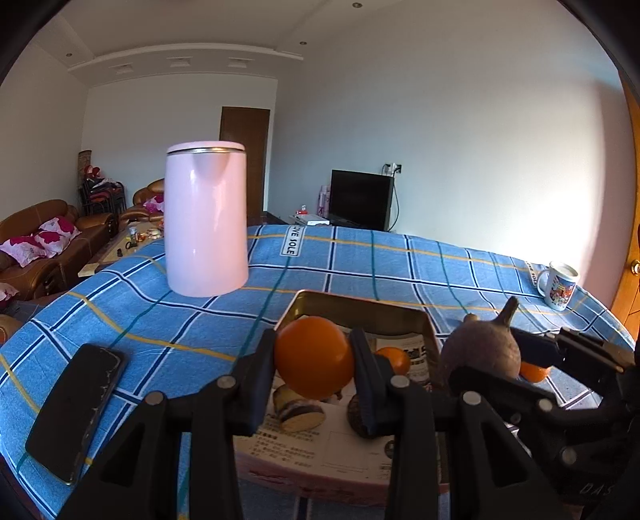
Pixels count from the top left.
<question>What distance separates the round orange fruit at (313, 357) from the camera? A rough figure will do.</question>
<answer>10 cm from the camera.</answer>
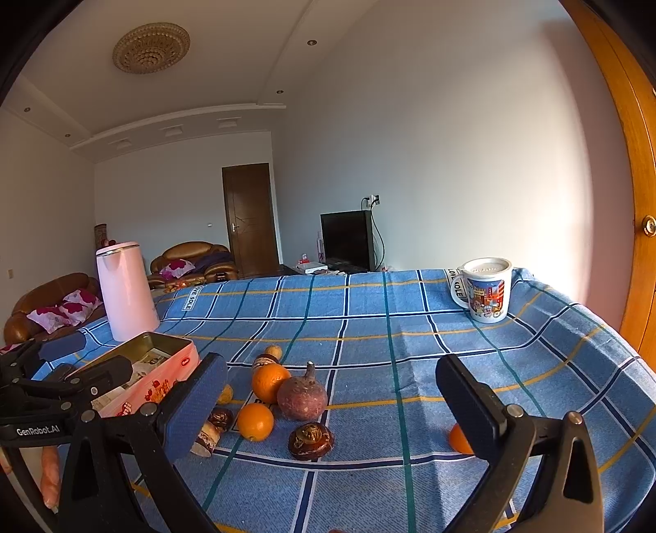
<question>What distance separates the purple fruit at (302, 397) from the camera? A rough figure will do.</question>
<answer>22 cm from the camera.</answer>
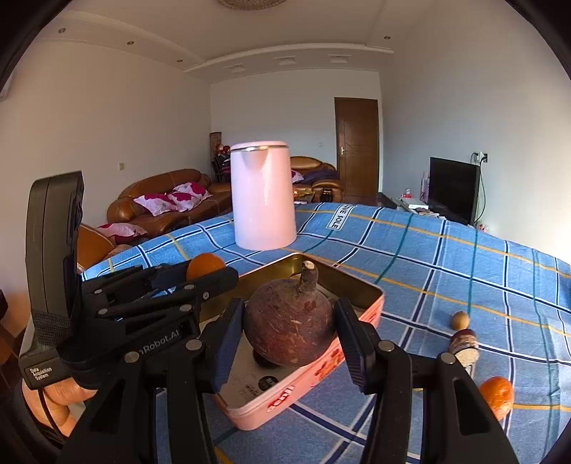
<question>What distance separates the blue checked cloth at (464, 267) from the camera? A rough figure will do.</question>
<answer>30 cm from the camera.</answer>
